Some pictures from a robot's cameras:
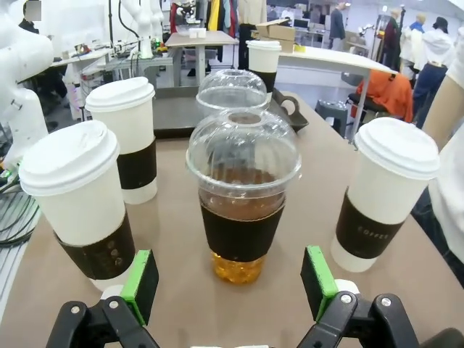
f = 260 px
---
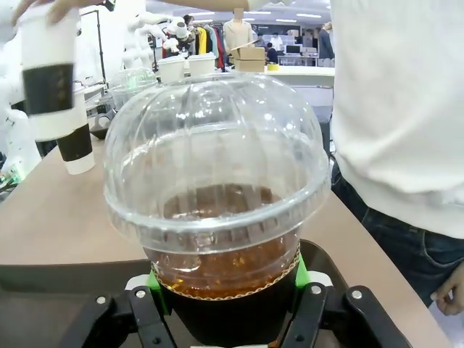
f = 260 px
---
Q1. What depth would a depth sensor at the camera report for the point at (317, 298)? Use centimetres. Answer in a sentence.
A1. The point at (317, 298) is at a depth of 9.2 centimeters.

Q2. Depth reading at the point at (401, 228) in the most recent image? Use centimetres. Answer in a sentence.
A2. The point at (401, 228) in the most recent image appears at a camera distance of 33.1 centimeters.

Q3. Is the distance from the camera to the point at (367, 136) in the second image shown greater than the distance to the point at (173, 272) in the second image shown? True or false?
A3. True.

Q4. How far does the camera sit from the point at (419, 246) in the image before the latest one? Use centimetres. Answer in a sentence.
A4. The point at (419, 246) in the image before the latest one is at a depth of 30.6 centimeters.

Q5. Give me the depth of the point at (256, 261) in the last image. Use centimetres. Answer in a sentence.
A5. Looking through the camera, the point at (256, 261) in the last image is about 9.1 centimeters away.

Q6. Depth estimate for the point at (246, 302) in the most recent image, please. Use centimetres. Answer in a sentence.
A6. The point at (246, 302) in the most recent image has a depth from the camera of 9.5 centimeters.

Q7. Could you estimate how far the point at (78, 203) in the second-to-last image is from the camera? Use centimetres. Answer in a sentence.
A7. Measured from the camera, the point at (78, 203) in the second-to-last image is 16.2 centimeters away.

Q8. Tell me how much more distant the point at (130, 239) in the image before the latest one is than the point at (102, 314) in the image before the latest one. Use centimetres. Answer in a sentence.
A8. Measured from the camera, the point at (130, 239) in the image before the latest one sits behind the point at (102, 314) in the image before the latest one by 15.6 centimeters.

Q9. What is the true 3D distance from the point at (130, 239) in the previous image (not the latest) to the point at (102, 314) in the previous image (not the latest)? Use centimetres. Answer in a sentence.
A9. Going straight from the point at (130, 239) in the previous image (not the latest) to the point at (102, 314) in the previous image (not the latest) covers 16.3 centimeters.

